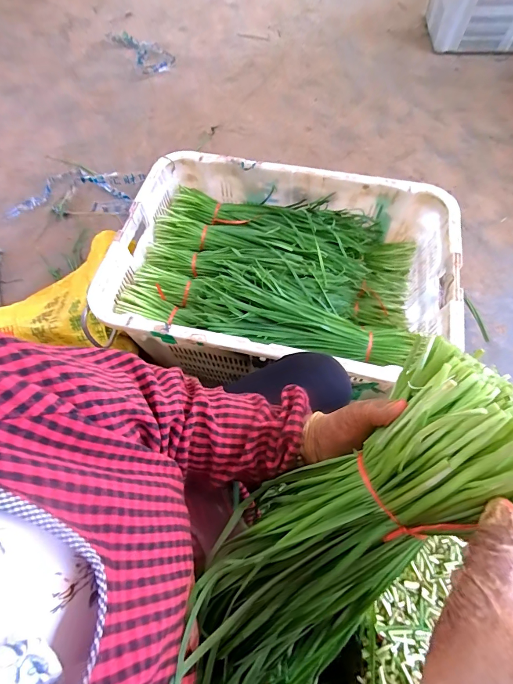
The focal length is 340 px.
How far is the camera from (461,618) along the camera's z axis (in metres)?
0.180

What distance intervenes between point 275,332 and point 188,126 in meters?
1.033

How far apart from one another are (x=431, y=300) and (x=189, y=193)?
58.9cm

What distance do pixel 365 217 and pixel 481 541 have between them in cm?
72.8

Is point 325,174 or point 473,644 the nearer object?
point 473,644

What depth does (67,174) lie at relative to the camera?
1.125m

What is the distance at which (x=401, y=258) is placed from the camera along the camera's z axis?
796 millimetres

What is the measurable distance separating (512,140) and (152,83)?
4.485 ft

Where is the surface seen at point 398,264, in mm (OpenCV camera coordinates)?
(332, -181, 802)

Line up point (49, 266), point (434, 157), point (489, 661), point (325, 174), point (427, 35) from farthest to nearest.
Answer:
point (427, 35) > point (434, 157) > point (49, 266) > point (325, 174) > point (489, 661)

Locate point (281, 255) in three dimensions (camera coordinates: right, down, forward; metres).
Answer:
(0.053, -0.186, 0.733)

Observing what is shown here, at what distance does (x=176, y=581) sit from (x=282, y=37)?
6.311 ft

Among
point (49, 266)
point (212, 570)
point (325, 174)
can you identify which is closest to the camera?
point (212, 570)

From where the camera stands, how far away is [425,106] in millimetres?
1334

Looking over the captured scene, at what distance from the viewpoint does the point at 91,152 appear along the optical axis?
3.785 feet

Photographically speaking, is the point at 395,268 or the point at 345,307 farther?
the point at 395,268

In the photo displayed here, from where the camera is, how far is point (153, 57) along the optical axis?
4.416ft

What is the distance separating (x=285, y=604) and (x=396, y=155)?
1.367m

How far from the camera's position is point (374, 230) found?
0.817 m

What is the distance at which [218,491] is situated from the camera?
44.1cm

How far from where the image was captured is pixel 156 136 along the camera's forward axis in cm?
123.8

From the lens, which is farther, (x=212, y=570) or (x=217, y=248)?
(x=217, y=248)

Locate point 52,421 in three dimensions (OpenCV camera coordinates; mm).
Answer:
(-129, 50, 217)
